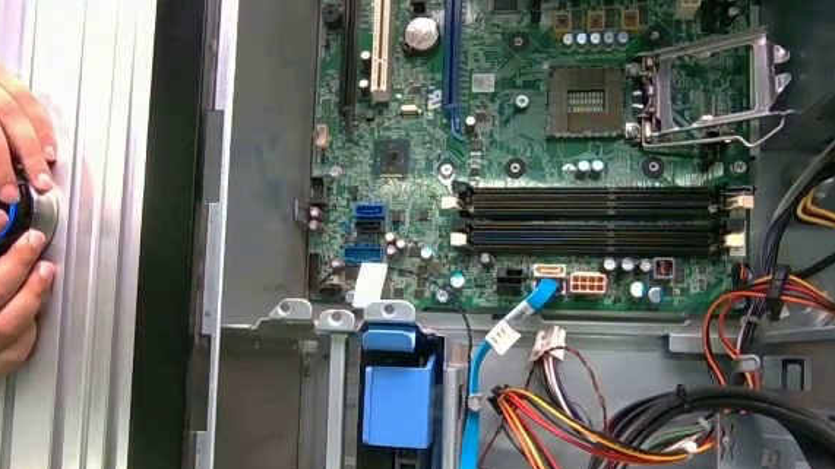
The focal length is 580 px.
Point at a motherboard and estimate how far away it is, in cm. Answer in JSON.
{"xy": [496, 154], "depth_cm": 32.8}
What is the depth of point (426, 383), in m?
0.187
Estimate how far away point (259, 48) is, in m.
0.273
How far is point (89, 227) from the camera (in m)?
0.388
